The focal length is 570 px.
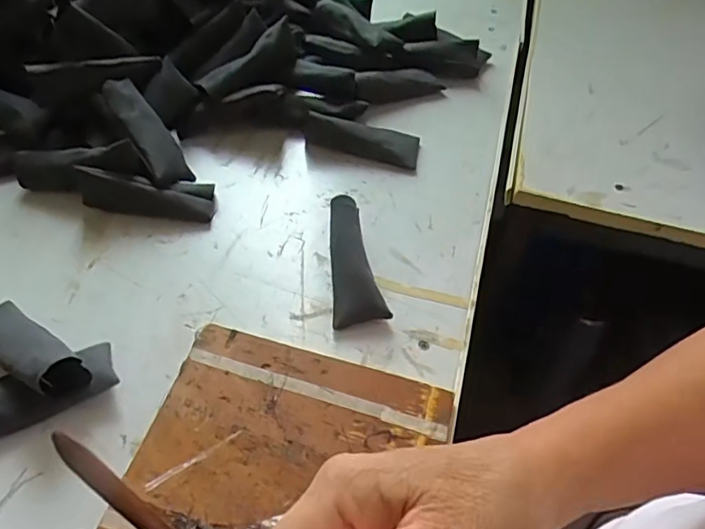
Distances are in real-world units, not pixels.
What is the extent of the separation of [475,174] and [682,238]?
0.19 metres

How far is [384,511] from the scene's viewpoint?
0.19 m

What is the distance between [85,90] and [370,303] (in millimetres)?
303

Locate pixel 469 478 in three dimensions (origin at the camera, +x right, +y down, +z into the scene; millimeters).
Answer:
(40, 73, 192)

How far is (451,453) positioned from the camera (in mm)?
202

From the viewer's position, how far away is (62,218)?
462mm

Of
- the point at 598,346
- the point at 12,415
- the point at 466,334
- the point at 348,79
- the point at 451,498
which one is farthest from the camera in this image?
the point at 598,346

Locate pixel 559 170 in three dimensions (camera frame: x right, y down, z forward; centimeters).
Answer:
(19.5, -8.8, 53.2)

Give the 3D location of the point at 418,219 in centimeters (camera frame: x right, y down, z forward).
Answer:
(5.6, -3.8, 47.9)

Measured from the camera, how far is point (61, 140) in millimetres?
514

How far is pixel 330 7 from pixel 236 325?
0.37 meters

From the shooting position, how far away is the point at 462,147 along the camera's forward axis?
534 millimetres

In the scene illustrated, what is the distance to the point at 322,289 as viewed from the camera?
1.428ft

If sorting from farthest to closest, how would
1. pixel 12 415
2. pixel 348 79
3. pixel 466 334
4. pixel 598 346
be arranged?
pixel 598 346 > pixel 348 79 > pixel 466 334 > pixel 12 415

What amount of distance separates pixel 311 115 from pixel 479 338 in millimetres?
529

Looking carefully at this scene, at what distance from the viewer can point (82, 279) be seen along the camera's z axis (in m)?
0.43

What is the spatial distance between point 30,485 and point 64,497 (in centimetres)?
2.3

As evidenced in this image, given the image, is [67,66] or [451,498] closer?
[451,498]

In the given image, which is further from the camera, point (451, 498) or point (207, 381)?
point (207, 381)

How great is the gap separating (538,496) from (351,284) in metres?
0.24

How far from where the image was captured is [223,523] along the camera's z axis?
0.32 m

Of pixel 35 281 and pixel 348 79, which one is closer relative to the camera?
pixel 35 281

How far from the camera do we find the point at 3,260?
0.44 metres
